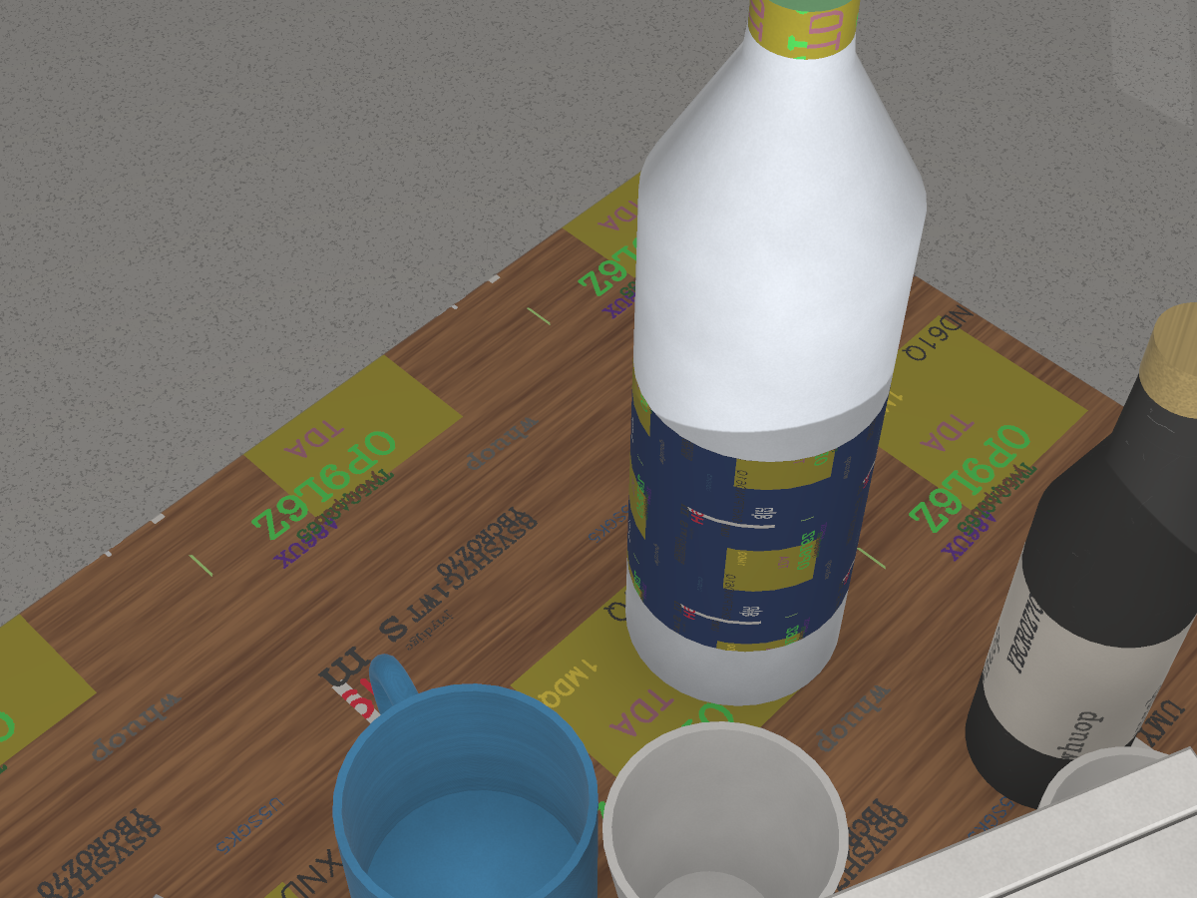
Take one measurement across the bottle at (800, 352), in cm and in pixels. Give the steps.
Actual size ≈ 8.4 cm
Opposite edges: (634, 347), (896, 356)
Size in pixels = sqrt((896 - 634)^2 + (356 - 347)^2) = 262 px
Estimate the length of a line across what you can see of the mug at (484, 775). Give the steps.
Actual size ≈ 8.6 cm
Opposite edges: (338, 775), (595, 775)
Size in pixels = 595 - 338 = 257 px
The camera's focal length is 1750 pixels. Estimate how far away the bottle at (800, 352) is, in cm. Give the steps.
Distance from the camera = focal length * actual size / size in pixels = 1750 * 8.4 / 262 = 56.1 cm
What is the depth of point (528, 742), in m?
0.622
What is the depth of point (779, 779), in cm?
59.0
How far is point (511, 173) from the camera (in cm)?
181.4
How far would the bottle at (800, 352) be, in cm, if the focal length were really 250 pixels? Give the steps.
Distance from the camera = focal length * actual size / size in pixels = 250 * 8.4 / 262 = 8.0 cm
